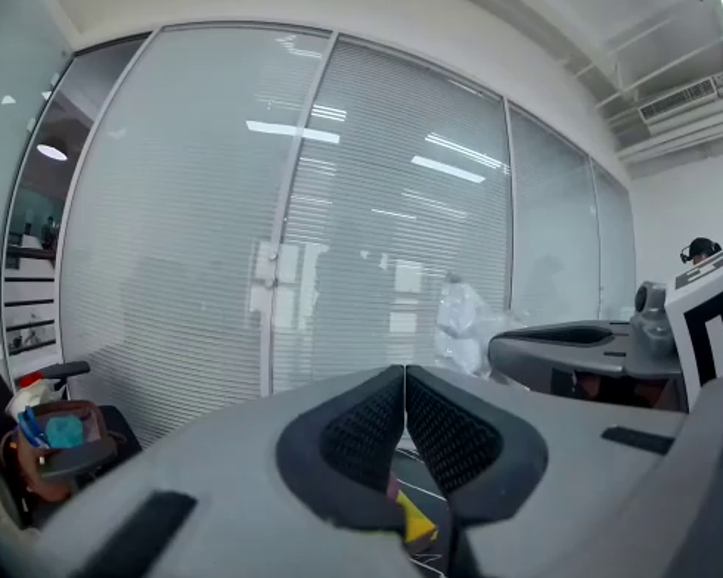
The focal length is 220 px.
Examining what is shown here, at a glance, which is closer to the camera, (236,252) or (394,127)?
(236,252)

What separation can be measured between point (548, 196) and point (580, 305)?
80.2 cm

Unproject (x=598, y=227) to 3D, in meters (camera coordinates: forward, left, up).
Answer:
(1.111, -1.852, 0.429)

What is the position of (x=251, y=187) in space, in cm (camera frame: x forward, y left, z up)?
(74.4, 41.5, 35.6)

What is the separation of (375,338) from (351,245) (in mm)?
366

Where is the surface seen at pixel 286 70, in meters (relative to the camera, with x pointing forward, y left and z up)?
(0.713, 0.385, 0.952)

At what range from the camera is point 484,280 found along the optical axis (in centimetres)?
93.3

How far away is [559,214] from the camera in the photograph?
1.013 meters

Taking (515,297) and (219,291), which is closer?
(219,291)

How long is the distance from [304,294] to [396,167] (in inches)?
24.66

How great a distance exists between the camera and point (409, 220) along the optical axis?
85.6 centimetres

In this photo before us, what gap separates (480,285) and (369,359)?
1.934 feet

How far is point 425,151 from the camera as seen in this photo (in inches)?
33.38

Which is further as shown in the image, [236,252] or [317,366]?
[317,366]

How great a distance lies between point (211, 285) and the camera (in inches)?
29.42

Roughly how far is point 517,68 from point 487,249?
156.5 centimetres

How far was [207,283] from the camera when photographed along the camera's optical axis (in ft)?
2.438

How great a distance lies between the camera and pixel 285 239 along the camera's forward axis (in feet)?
2.565

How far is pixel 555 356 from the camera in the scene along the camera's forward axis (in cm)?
10.4

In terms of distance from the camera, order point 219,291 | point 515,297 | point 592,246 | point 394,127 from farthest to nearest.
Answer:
point 592,246 → point 515,297 → point 394,127 → point 219,291

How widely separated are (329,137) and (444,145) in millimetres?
537

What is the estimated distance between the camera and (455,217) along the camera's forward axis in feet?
2.917

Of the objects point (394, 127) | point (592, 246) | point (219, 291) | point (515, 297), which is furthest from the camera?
point (592, 246)
